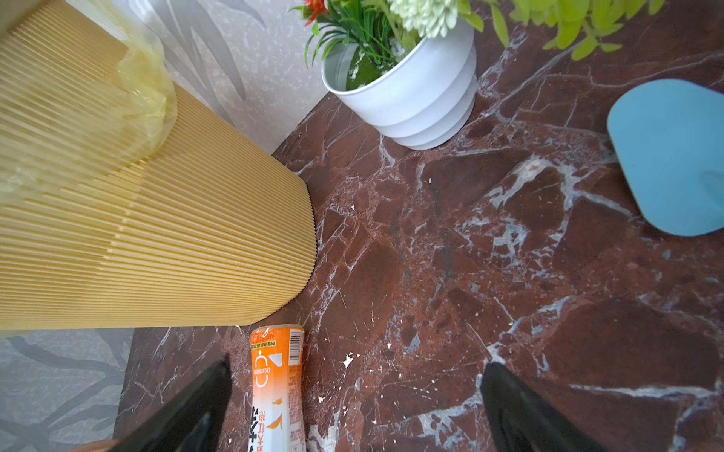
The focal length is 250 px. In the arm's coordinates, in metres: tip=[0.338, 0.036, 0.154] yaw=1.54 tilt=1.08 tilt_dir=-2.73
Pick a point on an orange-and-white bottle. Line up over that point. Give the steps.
Orange-and-white bottle: at (277, 422)
Where the gripper would land: (468, 365)
Gap right in the picture ≈ -0.171 m
Gap up in the picture ≈ -0.045 m
Picture right, in the arm's axes = (cos(yaw), sin(yaw)) = (cos(1.54), sin(1.54)) = (0.031, 1.000)
Picture up, in the arm's axes = (-sin(yaw), cos(yaw)) = (-1.000, 0.031)
Move = gap right × picture right + gap up × picture up = -0.171 × (0.031, 1.000) + (-0.045) × (-1.000, 0.031) = (0.040, -0.172) m
New position = tip + move = (0.338, 0.036) + (0.040, -0.172) = (0.378, -0.136) m
Distance to move = √(0.040² + (-0.172)²) = 0.177 m
Already lined up (within 0.02 m)? 0.177 ≥ 0.02, so no
